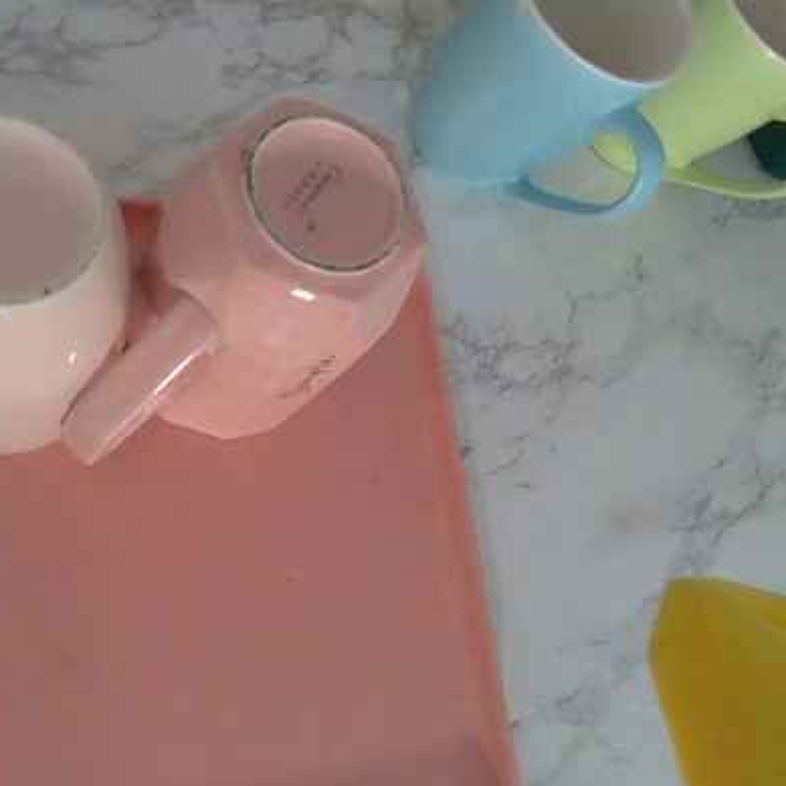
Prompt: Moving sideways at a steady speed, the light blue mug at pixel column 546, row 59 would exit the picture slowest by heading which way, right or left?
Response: left

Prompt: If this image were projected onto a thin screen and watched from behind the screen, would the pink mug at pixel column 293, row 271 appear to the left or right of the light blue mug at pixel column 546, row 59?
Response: right

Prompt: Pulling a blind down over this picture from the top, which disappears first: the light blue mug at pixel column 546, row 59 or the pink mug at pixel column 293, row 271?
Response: the light blue mug

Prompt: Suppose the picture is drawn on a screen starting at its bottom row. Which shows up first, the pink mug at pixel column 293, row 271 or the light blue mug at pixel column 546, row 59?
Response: the pink mug

